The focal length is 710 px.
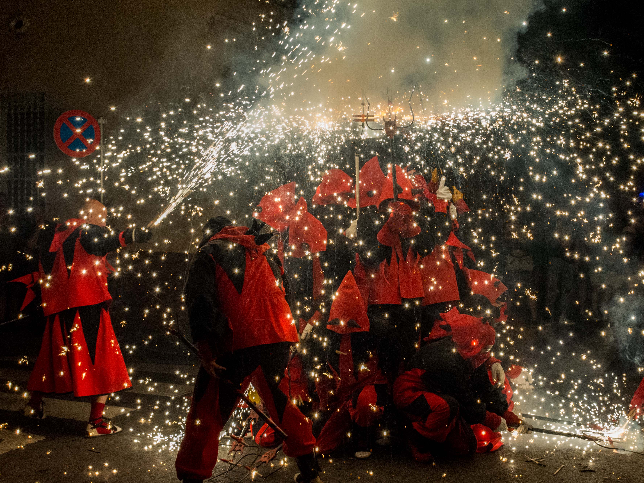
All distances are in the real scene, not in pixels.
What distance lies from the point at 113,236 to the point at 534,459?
3.54m

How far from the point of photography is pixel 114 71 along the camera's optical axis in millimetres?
11842

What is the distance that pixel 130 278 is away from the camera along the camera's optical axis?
10675mm

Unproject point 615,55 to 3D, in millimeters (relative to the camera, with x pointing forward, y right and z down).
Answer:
(15898, 6869, -4358)

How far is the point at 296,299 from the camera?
19.3 ft

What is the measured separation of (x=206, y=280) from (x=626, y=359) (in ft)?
17.2

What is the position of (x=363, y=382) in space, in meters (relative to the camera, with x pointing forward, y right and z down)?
(4.96, 0.30, 0.99)

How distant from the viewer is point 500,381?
491 centimetres

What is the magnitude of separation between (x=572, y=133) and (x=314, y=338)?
10.1 meters

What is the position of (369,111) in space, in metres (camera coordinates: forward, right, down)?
(7.59, 0.52, -1.40)

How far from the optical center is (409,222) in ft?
18.9

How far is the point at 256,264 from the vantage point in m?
4.28

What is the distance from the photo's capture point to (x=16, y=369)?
822 centimetres

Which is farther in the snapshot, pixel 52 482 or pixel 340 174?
pixel 340 174

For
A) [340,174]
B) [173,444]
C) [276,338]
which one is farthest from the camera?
[340,174]

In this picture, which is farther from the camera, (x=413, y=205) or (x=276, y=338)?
(x=413, y=205)

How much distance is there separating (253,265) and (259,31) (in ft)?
27.7

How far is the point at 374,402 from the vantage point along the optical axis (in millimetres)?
4892

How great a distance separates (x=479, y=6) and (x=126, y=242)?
412cm

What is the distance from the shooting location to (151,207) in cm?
1145

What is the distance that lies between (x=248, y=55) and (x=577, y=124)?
6.55m

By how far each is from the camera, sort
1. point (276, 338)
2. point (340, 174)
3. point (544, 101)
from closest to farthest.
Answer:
point (276, 338) < point (340, 174) < point (544, 101)

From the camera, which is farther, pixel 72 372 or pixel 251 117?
pixel 251 117
